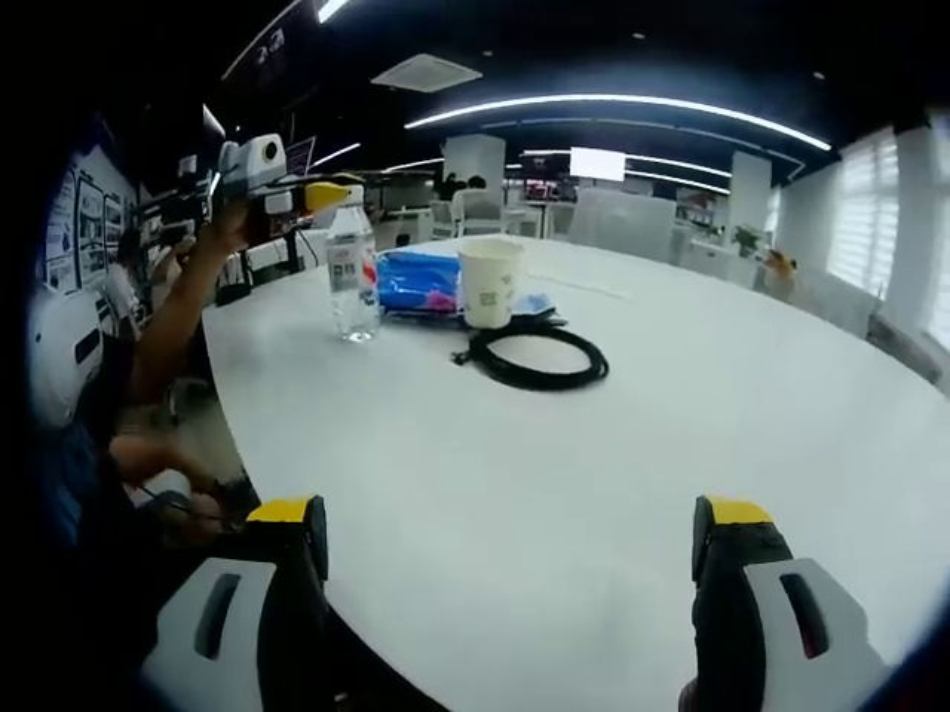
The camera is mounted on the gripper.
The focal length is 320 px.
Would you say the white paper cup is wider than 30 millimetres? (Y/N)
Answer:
Y
